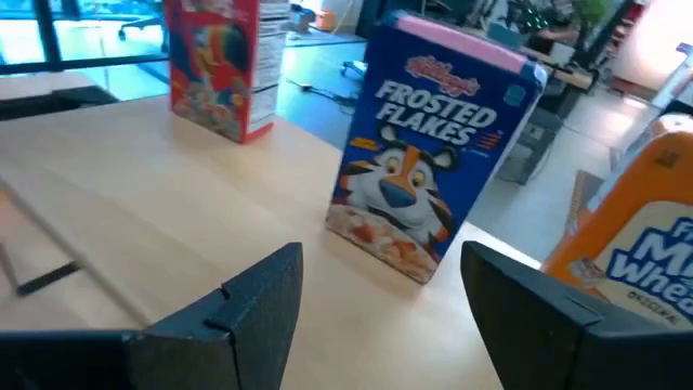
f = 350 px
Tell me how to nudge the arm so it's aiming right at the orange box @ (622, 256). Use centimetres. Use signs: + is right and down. (9.9, 1.7)
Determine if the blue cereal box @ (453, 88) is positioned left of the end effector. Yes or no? No
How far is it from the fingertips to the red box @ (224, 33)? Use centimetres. 19.9
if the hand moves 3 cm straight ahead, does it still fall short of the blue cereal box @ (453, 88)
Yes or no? Yes
